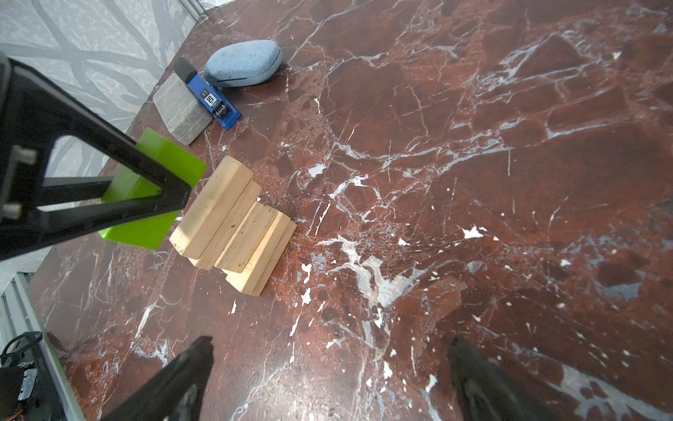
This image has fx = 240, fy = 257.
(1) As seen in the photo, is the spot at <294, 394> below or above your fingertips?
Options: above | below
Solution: below
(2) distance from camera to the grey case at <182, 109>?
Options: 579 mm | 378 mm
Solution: 378 mm
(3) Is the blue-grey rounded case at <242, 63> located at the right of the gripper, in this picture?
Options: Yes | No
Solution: No
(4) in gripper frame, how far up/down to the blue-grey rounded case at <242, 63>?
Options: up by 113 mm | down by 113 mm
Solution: up by 113 mm
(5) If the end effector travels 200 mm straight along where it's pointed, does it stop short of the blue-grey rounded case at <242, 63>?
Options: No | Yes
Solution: Yes
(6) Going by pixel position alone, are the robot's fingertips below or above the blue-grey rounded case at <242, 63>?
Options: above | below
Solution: below
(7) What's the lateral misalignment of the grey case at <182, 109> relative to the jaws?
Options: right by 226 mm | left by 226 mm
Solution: left by 226 mm
